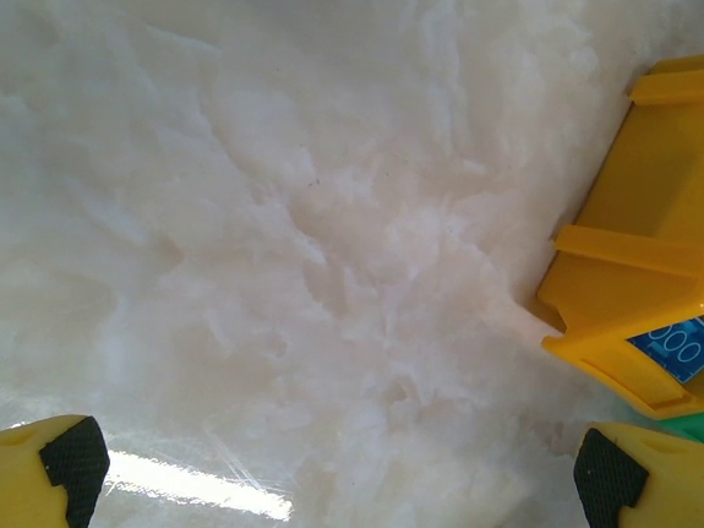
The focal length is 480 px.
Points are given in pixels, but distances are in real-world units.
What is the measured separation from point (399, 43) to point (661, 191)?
140 mm

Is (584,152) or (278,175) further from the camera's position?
(584,152)

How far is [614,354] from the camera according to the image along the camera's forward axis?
230 millimetres

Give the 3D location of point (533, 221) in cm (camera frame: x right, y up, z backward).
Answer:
(9.1, 2.2, -24.5)

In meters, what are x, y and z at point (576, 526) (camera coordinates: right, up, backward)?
(0.152, -0.178, -0.327)

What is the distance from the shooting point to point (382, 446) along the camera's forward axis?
224 millimetres

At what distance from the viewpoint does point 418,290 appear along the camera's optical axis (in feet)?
0.708

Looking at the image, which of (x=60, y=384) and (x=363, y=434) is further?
(x=363, y=434)

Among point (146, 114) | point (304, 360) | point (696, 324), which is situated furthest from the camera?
point (696, 324)

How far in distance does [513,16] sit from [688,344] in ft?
0.630

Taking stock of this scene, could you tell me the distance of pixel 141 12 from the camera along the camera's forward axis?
0.141m

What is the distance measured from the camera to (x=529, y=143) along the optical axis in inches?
9.17

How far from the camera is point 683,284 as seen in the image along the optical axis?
193mm

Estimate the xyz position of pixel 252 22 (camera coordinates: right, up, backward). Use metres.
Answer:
(-0.033, 0.080, -0.158)

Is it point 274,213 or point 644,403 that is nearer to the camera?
point 274,213

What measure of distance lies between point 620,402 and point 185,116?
0.319 m

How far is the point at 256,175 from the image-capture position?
168mm

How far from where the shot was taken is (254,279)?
0.176 metres

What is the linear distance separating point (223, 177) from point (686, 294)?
181 mm

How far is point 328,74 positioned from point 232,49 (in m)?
0.036

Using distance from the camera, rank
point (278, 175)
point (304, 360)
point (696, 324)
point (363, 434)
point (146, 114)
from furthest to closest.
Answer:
point (696, 324) > point (363, 434) > point (304, 360) > point (278, 175) > point (146, 114)

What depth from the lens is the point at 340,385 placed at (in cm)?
20.5

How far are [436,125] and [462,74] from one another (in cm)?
2.5
